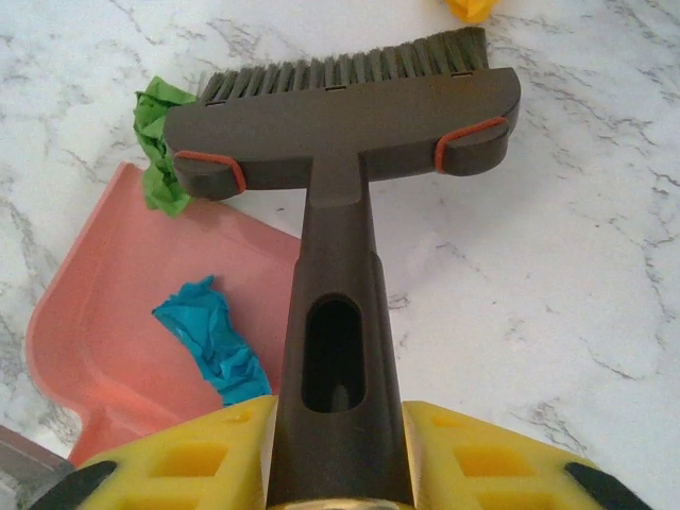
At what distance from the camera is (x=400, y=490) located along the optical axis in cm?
6.8

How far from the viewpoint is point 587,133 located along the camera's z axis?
203 millimetres

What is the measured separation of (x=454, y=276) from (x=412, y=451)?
0.142 meters

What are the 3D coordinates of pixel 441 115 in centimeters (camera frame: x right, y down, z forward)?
(3.6, -5.0, 14.6)

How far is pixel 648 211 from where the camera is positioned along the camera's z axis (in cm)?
19.4

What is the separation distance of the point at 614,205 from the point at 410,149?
0.400ft

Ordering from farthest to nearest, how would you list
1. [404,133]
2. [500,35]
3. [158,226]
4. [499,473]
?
[158,226] > [500,35] > [404,133] > [499,473]

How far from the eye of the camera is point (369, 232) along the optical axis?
117 mm

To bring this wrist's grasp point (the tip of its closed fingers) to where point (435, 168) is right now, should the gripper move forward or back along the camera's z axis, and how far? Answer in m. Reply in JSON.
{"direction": "forward", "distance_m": 0.055}

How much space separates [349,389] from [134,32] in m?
0.284

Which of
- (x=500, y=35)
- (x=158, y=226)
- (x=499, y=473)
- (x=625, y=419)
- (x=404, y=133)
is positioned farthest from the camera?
(x=158, y=226)

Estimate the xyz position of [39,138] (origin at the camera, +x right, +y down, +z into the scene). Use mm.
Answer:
(-199, -79, 274)

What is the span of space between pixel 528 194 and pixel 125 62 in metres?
0.256

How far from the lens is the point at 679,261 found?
19.0 centimetres

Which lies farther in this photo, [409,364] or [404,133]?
[409,364]

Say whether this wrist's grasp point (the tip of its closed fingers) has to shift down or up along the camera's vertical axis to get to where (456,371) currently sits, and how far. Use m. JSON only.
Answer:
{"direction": "down", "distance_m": 0.020}

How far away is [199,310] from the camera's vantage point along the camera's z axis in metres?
0.220

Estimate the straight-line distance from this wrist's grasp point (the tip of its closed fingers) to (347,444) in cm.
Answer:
2.3

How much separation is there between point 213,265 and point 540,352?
0.584 feet

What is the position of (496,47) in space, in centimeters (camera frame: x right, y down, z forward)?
(8.2, -11.0, 21.6)

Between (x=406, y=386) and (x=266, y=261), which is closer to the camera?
(x=406, y=386)

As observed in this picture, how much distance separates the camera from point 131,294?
9.79 inches

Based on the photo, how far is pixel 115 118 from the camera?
26.3cm

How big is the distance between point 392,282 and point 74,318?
0.195 m

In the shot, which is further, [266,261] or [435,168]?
[266,261]

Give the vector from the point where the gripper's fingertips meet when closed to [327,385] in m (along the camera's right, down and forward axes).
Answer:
(-0.003, -0.010, -0.008)

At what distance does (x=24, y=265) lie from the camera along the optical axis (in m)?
0.267
